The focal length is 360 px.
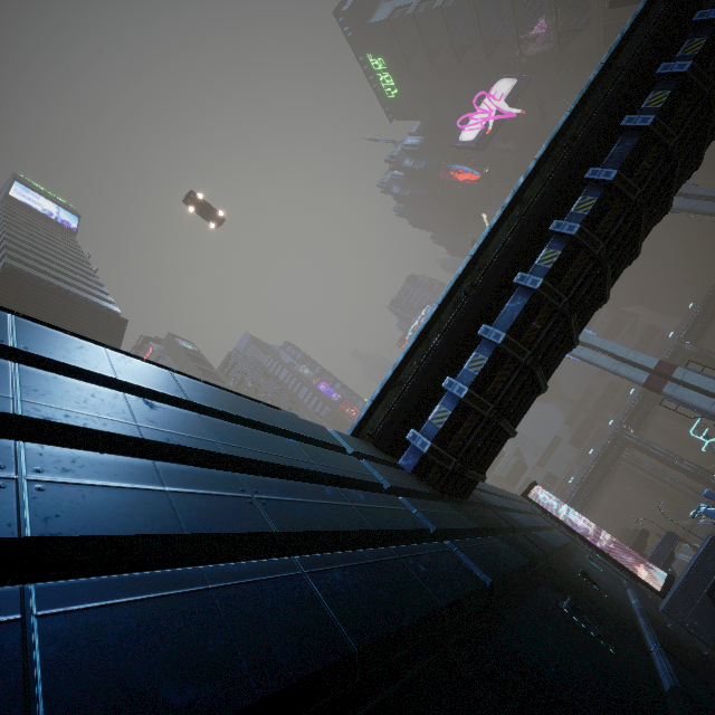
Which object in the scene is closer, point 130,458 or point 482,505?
point 130,458

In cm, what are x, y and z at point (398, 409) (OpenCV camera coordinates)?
(88, 112, 773)

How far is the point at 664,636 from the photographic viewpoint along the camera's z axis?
8.91 metres

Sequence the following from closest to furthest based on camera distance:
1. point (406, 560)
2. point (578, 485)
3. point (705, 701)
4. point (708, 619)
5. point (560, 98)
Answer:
point (406, 560) → point (705, 701) → point (708, 619) → point (578, 485) → point (560, 98)

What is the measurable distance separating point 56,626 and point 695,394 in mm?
31947

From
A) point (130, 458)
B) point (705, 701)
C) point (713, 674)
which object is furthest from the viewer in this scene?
point (713, 674)

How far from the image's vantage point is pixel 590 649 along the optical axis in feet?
17.4

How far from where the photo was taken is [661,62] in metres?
7.79

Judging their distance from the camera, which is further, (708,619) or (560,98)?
(560,98)

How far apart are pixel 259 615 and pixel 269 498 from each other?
1179mm

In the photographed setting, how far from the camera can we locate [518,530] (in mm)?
10289

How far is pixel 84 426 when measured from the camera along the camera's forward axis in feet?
7.78

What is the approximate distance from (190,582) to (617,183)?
9.39 m

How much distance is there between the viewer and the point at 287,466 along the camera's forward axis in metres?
3.90

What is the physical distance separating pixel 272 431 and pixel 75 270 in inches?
1831

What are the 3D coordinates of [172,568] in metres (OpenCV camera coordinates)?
(-1.03, 1.18, 2.00)

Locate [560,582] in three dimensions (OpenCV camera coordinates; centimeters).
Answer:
(463, 514, 816)

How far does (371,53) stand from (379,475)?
92.7 metres

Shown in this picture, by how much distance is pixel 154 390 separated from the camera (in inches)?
140

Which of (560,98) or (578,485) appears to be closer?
(578,485)

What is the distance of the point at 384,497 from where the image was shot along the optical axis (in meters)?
5.01

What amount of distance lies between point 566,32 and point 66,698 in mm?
73158

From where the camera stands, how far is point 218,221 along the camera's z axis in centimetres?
3869
